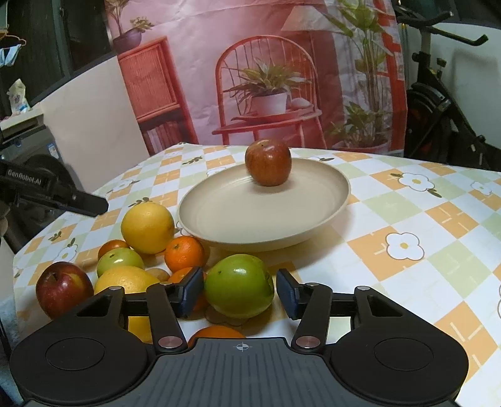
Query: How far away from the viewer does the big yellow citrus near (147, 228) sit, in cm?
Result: 22 centimetres
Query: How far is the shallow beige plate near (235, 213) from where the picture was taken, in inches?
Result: 11 inches
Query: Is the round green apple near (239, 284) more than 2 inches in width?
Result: No
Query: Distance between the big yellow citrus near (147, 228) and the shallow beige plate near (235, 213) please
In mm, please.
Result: 106 millimetres
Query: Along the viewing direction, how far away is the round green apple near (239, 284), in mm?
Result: 127 millimetres
